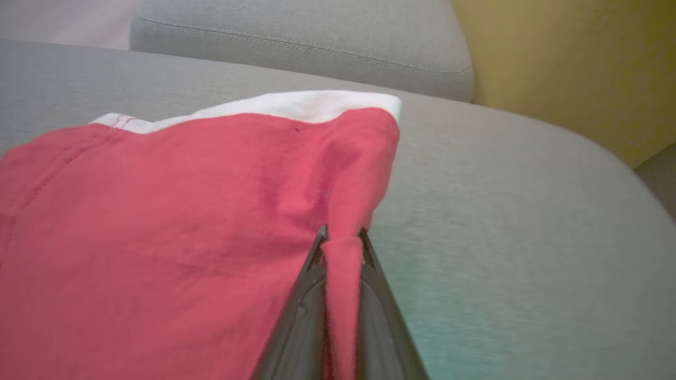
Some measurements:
Does the surface at x=566, y=300 or the surface at x=317, y=39 sit farther from the camera? Answer: the surface at x=317, y=39
Relative to the camera, is the surface at x=503, y=255 farther off than the surface at x=420, y=72? Answer: no
The surface at x=546, y=276 or the surface at x=601, y=190: which one is nearer the camera? Answer: the surface at x=546, y=276
Find the distance between the surface at x=483, y=346 and the camera. Answer: 12.6 cm
Measure the surface at x=566, y=300 to the surface at x=601, y=190, straight line. Answer: 13.7 cm
